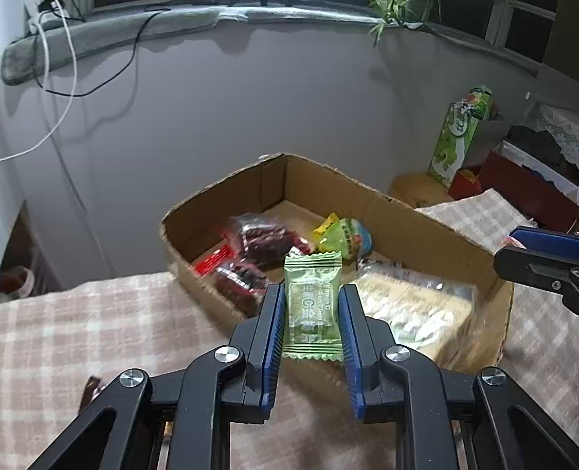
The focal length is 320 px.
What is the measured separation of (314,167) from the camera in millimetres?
311

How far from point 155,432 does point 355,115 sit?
72.2cm

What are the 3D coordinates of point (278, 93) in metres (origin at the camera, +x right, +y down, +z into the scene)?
(-0.025, -0.280, 0.582)

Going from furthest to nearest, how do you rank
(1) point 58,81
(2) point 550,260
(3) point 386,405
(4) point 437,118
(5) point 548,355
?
(4) point 437,118 > (1) point 58,81 > (5) point 548,355 > (2) point 550,260 > (3) point 386,405

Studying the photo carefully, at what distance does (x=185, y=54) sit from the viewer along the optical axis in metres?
0.47

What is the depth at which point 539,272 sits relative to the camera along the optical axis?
118mm

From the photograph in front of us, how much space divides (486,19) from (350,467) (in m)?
2.25

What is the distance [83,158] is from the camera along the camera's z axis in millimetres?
515

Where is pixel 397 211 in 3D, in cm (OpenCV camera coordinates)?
(9.8, -2.0, 27.5)

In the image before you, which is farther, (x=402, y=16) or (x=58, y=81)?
(x=402, y=16)

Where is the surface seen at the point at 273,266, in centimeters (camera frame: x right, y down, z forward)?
(-1.4, 2.7, 27.1)

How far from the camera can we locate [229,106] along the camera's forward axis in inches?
22.31

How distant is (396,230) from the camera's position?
285 millimetres

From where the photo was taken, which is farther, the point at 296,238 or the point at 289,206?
the point at 289,206

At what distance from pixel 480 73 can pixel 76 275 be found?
4.103 feet

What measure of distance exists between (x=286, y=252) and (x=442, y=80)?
71.8cm

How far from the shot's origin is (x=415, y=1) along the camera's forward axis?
0.50 m

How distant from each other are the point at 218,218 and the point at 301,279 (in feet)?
0.59

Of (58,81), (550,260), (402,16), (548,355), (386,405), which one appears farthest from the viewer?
(402,16)

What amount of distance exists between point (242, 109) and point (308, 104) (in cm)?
14.0

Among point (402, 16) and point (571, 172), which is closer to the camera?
point (402, 16)

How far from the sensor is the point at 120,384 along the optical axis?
0.217ft

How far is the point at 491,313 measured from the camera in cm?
21.4
